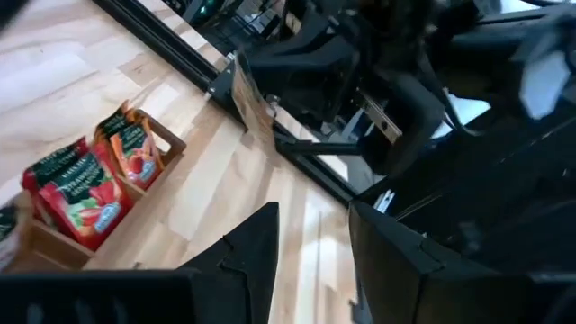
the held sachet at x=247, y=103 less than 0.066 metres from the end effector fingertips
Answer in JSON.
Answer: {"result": false}
